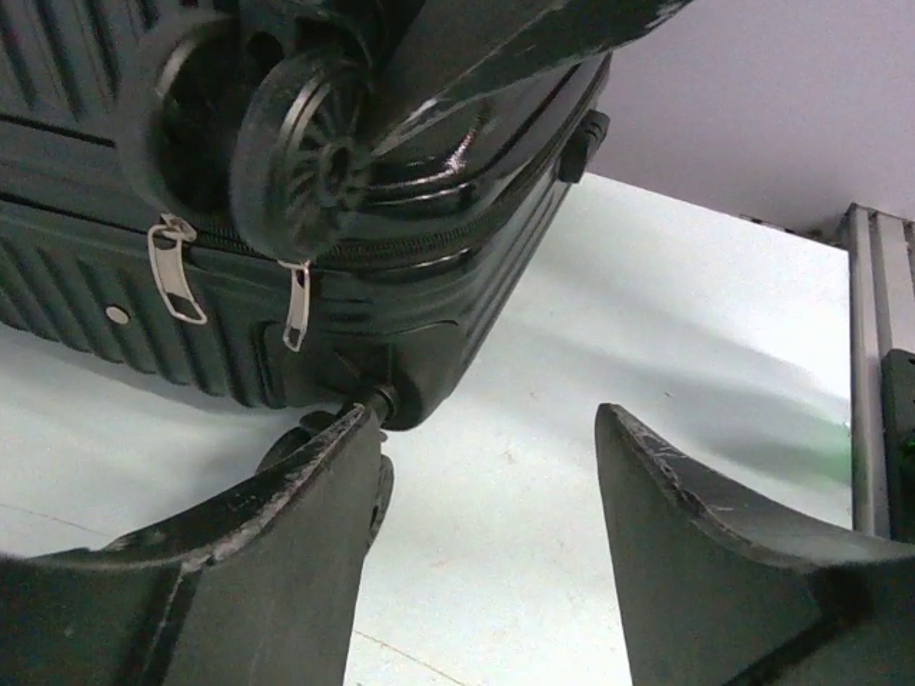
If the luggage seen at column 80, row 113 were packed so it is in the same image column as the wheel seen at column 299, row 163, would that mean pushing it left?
no

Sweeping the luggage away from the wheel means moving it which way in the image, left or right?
left

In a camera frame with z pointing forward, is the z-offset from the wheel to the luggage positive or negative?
positive

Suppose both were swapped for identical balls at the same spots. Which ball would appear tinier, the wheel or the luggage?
the luggage

